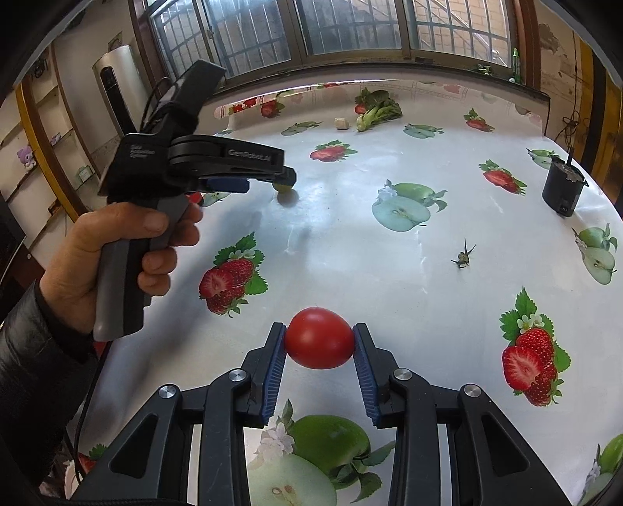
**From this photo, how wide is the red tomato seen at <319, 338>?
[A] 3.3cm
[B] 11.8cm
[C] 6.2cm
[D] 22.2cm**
A

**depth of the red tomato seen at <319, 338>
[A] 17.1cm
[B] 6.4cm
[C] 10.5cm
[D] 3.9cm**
C

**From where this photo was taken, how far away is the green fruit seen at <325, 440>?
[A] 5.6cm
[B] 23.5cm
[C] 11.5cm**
C

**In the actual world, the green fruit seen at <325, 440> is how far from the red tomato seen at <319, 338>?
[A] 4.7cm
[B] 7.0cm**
B

